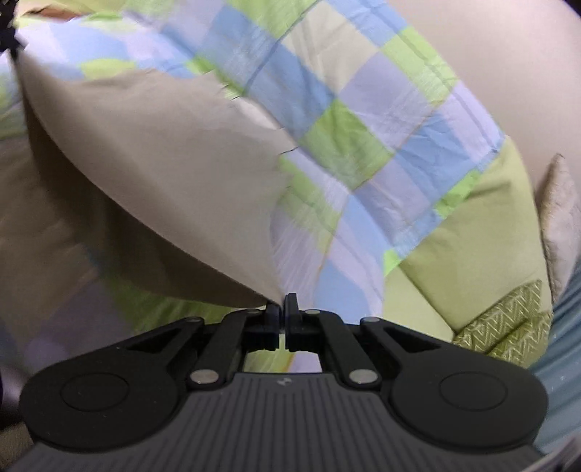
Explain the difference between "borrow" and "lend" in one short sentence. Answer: To borrow is to take something temporarily, while to lend is to give something temporarily.
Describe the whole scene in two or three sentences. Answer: A black gripper at the bottom of the view holds the edge of a plain beige cloth, which stretches up to the left. Behind it is a checked covering in blue, green and white, with light green fabric beside it. Patterned cushions and some blue fabric are at the right.
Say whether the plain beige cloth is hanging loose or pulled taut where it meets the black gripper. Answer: Pulled taut
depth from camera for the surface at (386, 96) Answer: 47.3 cm from the camera.
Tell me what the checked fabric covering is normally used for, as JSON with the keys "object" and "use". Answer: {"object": "checked fabric covering", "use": "covering a bed or similar furniture for warmth or decoration"}
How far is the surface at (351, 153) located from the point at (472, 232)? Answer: 38.6 cm or so.
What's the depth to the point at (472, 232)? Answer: Estimated at 57.4 cm.
